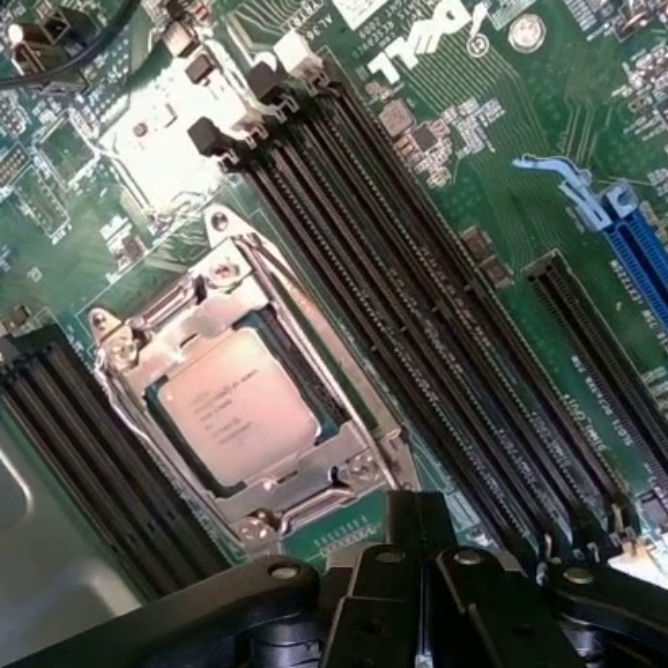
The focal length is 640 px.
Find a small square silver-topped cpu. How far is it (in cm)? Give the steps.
Location: (238, 407)
Edges: (200, 358), (278, 462)
Size in the image = √((278 - 200)² + (462 - 358)²) = 130 px
True size ≈ 3.9 cm
Distance = focal length · true size / size in the image = 640 · 3.9 / 130 = 19.2 cm
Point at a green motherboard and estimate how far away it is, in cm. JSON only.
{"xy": [490, 54], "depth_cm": 15.1}
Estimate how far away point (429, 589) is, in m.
0.111
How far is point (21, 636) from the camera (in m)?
0.202
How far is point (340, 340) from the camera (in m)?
0.180
